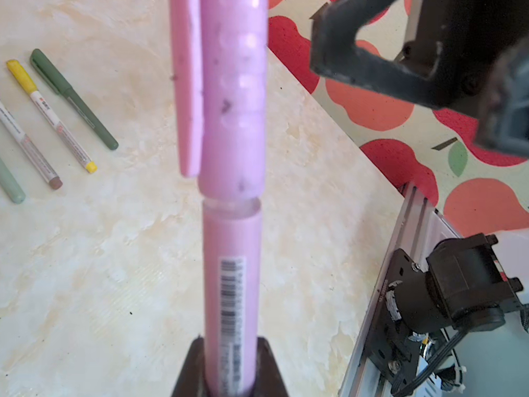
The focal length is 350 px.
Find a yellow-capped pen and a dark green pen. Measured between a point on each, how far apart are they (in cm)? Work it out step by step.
Yellow-capped pen: at (14, 65), depth ≈ 36.4 cm
Dark green pen: at (49, 72), depth ≈ 38.3 cm
Difference across the image ≈ 2.7 cm
Depth difference = 38.3 - 36.4 = 1.9 cm
Straight-line distance = √(difference across the image² + depth difference²) = √(2.7² + 1.9²) = 3.3 cm
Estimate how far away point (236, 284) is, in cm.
6.6
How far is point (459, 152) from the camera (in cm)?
65.3
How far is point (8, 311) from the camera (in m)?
0.260
